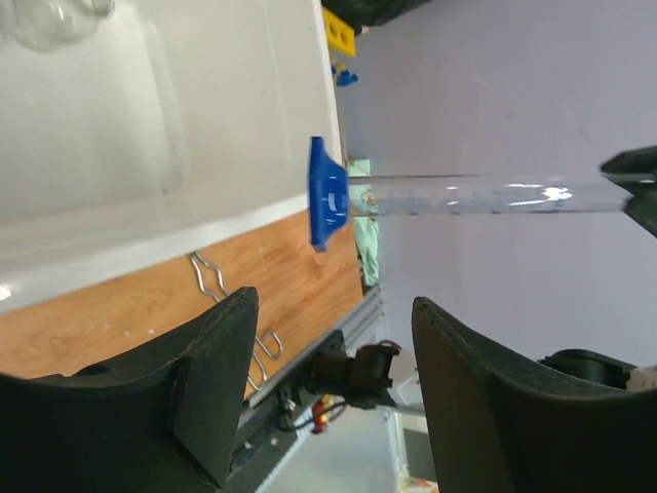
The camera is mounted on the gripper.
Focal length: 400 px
Query: Judge whether the blue cap near [326, 196] lies more than 30 cm away from the camera.
Result: No
Query: Not the pixel distance, the real one: how far is the blue cap near [326, 196] from the point at [18, 149]?
Result: 27.0 cm
Query: How far apart are the point at [138, 456] and the point at [292, 87] in real space, point to point?
Result: 35.6 cm
Query: Kindly provide the distance between the point at [438, 251] and the point at [607, 83].
Result: 40.0 cm
Query: camera to the point at [322, 338] distance pls
Result: 68.2 cm
